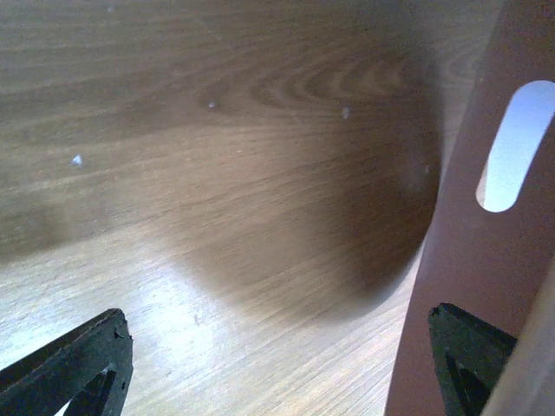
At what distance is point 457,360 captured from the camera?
8.1cm

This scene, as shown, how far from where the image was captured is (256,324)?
16.8cm

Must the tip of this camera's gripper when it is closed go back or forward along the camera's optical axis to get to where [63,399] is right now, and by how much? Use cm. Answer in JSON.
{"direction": "back", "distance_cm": 2.9}

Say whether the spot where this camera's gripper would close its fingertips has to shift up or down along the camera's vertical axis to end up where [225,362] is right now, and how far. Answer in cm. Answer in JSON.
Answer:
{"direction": "down", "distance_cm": 4.1}

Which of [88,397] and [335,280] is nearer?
[88,397]

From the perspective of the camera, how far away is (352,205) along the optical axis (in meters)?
0.19

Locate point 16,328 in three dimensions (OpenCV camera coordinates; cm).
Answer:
(-8.5, 3.9, 10.9)

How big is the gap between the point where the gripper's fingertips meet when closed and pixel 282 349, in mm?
97

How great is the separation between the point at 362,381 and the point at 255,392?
0.311 feet

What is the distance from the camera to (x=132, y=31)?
10.9 centimetres

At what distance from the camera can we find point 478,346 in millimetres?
72

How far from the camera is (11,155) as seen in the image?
9.8 centimetres

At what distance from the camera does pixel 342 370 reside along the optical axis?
220 millimetres

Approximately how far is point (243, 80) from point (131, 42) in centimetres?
4.3

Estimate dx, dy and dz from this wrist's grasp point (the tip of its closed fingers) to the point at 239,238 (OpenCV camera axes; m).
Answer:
(-0.018, -0.020, 0.056)

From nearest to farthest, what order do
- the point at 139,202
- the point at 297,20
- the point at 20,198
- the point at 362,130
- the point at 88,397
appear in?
the point at 88,397 < the point at 20,198 < the point at 139,202 < the point at 297,20 < the point at 362,130

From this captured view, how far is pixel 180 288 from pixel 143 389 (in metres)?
0.05

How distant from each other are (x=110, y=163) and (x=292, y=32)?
0.299 feet

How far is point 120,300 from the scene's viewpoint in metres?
0.13

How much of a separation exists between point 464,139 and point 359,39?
11.3 cm

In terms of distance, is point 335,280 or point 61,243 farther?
point 335,280

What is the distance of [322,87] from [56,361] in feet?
0.47

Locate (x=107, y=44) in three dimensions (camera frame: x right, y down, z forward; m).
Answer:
(-0.054, -0.052, 0.106)

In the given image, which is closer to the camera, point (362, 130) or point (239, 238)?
point (239, 238)

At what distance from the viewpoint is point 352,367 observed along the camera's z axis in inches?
8.87

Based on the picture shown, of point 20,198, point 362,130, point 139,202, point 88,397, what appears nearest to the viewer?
point 88,397

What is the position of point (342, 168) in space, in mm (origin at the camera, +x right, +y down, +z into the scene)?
(34, -21, 178)
